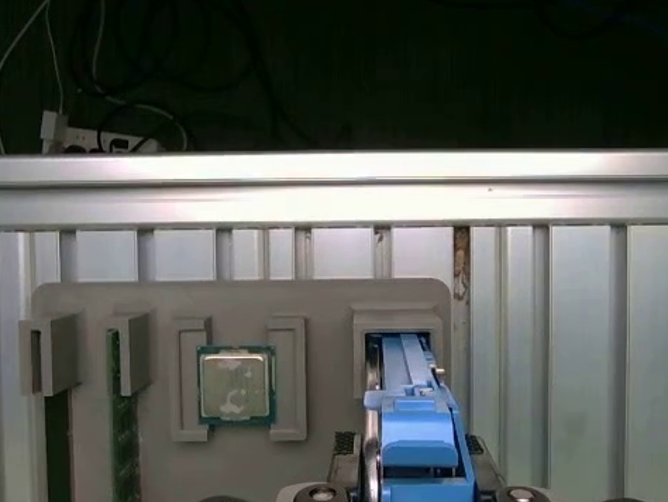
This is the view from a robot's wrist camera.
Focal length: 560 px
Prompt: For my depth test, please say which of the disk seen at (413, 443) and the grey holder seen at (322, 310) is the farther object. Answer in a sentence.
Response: That would be the grey holder.

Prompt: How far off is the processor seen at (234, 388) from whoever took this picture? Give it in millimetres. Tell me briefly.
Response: Somewhere near 266 mm.

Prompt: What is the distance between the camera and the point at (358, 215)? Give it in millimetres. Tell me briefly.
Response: 281 mm or so.

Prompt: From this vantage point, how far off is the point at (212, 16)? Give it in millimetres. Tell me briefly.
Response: Depth: 1119 mm.

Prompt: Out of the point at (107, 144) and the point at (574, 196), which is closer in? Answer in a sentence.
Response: It looks like the point at (574, 196) is nearer.

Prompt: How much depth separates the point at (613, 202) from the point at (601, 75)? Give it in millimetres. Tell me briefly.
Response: Around 796 mm deeper.

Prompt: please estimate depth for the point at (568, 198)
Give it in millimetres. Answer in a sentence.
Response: That's 273 mm.

